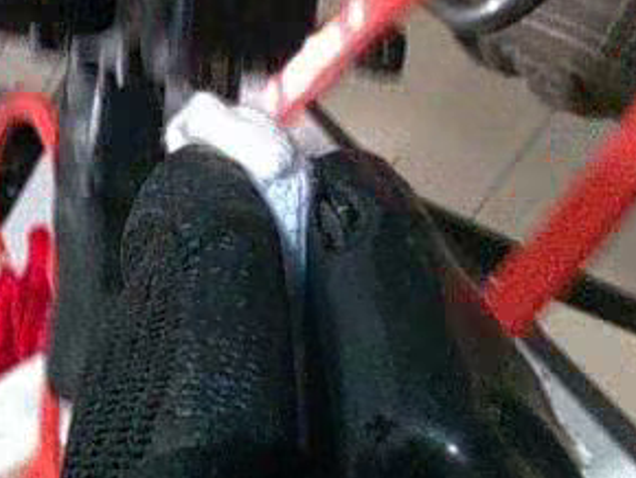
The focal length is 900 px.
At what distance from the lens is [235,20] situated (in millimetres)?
156

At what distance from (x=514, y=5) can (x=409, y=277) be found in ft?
2.168

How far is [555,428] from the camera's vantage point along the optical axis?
2.70 inches

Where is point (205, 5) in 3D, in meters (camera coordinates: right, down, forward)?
(-0.020, -0.041, 0.152)

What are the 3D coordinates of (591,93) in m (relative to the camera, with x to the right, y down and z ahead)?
(0.202, -0.110, 0.680)

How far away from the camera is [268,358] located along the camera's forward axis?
0.063 metres

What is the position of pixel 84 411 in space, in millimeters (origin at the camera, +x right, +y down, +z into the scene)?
(-17, 12, 64)

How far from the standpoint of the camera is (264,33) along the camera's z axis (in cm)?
16.0

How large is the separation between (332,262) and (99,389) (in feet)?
0.068

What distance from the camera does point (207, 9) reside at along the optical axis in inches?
6.00

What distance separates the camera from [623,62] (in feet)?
2.189

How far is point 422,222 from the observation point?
0.077 meters

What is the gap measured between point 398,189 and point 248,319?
0.022m

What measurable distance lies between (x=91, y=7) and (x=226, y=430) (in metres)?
0.123

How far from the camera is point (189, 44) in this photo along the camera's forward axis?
0.152m

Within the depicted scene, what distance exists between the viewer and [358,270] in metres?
0.070
